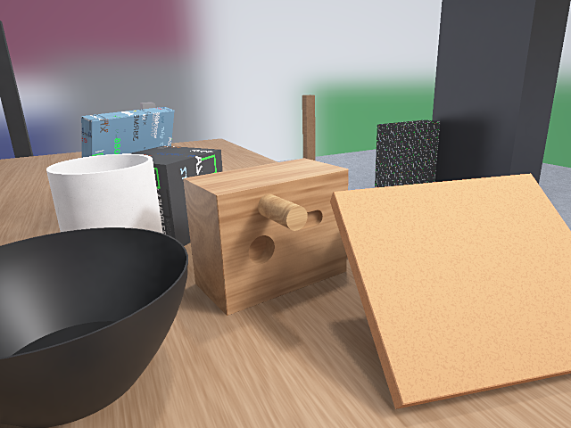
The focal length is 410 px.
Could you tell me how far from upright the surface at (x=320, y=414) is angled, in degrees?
90
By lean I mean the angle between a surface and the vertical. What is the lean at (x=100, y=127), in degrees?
16
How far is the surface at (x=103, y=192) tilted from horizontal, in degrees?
90
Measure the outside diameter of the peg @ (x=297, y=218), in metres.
0.015
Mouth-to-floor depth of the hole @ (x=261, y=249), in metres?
0.011
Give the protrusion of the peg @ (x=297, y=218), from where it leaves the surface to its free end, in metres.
0.033
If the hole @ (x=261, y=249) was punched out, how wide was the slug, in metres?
0.020
